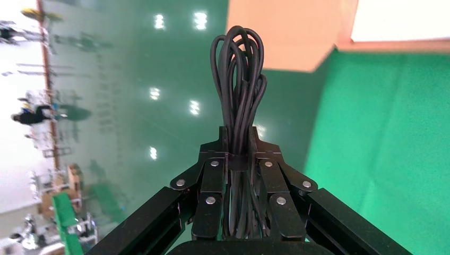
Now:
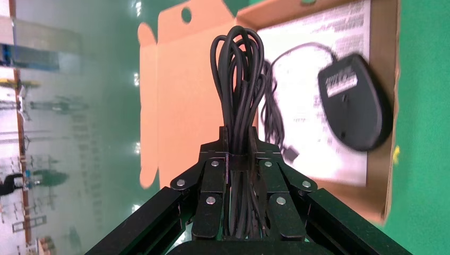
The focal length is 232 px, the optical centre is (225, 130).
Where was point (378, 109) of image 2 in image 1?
out of view
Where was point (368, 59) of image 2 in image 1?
out of view
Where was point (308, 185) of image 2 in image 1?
on the gripper
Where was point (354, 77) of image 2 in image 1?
out of view
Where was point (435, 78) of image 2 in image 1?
out of view
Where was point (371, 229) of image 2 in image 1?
on the gripper
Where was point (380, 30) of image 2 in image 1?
out of view
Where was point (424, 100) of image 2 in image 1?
out of view
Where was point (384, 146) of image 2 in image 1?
out of view
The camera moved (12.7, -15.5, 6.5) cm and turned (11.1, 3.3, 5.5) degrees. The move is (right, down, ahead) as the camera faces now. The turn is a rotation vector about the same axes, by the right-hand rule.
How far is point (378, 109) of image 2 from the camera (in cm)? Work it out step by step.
Same point in image 1: out of view, so can't triangulate
Depth ≈ 20.7 cm
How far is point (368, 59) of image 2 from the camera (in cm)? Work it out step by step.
Same point in image 1: out of view, so can't triangulate
Depth ≈ 23.6 cm
